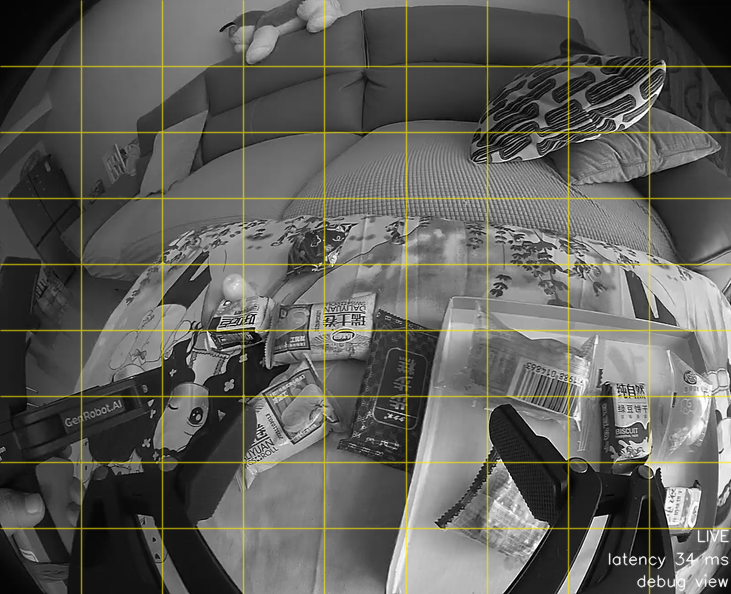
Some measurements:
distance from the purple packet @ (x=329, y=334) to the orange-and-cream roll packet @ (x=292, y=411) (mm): 68
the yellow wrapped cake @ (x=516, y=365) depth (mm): 140
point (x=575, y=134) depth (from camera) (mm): 277
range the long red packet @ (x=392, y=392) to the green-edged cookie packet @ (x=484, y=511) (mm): 104
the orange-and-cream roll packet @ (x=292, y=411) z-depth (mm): 187
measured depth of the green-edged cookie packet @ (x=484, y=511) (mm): 128
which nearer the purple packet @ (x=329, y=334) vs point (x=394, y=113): purple packet @ (x=329, y=334)
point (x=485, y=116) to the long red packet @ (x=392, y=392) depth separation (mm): 192
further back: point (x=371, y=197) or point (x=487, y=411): point (x=371, y=197)
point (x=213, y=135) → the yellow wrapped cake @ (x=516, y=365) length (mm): 1328
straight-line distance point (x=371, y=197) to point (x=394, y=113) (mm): 541
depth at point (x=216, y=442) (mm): 76
